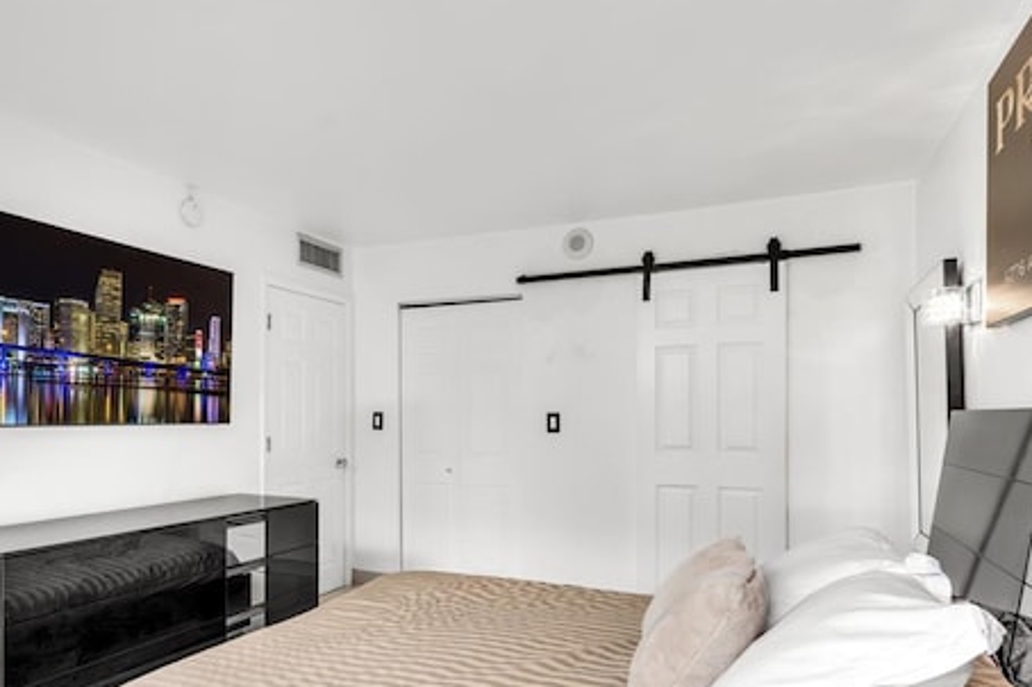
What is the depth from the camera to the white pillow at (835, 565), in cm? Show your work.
Opposite edges: (766, 622), (904, 553)
True span parallel to the image plane ≈ 36.6 cm
Apparent span = √((904 - 766)² + (622 - 553)²) = 154 px
Focal length ≈ 720 px
Depth = focal length · true span / apparent span = 720 · 36.6 / 154 = 171.1 cm
